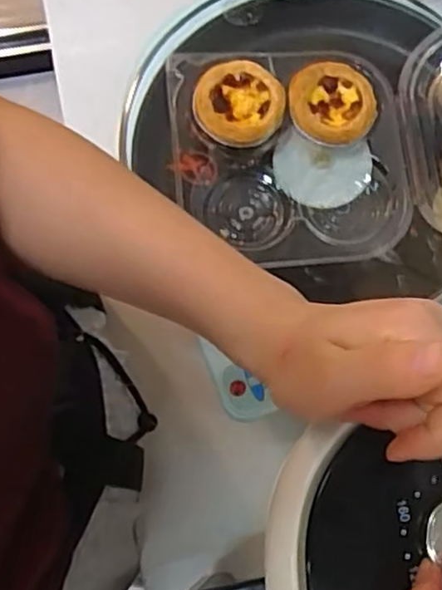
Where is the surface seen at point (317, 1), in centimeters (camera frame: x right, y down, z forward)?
(9.1, -26.5, 60.8)

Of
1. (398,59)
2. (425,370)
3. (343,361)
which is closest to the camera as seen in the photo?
(425,370)

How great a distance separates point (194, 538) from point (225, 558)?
0.103 feet

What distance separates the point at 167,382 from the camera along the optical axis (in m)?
0.62

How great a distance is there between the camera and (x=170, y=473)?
0.60 metres

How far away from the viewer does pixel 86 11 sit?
4.504ft

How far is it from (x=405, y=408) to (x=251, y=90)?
1.212ft

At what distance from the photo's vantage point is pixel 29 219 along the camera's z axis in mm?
361

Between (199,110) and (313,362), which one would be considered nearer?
(313,362)

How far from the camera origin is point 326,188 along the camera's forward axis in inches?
22.46

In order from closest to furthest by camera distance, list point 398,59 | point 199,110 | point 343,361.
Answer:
1. point 343,361
2. point 199,110
3. point 398,59

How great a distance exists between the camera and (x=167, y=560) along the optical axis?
0.57 meters

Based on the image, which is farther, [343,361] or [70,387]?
[70,387]

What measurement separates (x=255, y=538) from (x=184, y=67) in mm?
398

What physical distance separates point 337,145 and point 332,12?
0.15 metres

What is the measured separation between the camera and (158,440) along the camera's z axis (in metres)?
0.61

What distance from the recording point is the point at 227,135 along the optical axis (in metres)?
0.55

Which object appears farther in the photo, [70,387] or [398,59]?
[398,59]

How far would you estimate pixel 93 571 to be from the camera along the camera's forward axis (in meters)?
0.50

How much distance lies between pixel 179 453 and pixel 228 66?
333mm

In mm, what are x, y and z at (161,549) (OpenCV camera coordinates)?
(-48, 218, 573)

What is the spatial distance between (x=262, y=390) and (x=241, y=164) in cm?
18.6

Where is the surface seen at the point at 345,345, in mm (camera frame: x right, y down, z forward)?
(48, 19, 246)
